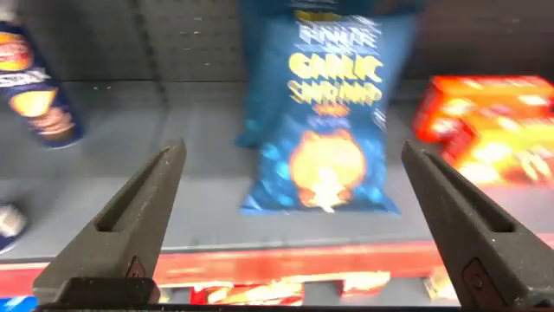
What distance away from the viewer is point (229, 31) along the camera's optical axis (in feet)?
1.36

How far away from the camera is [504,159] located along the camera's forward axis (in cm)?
36.4

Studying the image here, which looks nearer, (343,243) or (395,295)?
(343,243)

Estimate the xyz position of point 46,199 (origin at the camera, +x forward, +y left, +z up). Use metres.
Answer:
(0.373, 0.304, -0.058)

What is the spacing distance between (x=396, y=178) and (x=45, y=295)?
0.41 metres

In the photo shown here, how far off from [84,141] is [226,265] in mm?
308

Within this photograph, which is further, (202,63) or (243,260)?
(202,63)

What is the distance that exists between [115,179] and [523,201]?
563 mm

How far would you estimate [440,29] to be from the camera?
1.444 feet

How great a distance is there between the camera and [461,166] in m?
0.37

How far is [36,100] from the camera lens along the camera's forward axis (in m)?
0.38

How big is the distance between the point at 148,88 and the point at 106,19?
0.374ft

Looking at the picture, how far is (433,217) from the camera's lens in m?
0.10

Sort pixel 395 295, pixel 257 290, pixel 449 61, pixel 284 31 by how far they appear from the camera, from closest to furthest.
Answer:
1. pixel 284 31
2. pixel 449 61
3. pixel 257 290
4. pixel 395 295

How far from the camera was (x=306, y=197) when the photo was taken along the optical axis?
0.33 meters

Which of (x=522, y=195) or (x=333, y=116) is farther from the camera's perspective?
(x=522, y=195)

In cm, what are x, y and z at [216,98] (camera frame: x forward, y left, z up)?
(49.4, 10.3, 10.0)

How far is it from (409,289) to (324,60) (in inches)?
25.13

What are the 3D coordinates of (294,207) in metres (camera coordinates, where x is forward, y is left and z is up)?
(0.344, -0.023, -0.063)

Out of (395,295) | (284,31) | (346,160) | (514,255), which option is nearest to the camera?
(514,255)

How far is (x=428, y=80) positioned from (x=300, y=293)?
47.7cm

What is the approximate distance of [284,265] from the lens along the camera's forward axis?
33.5 cm

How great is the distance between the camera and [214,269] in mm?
332
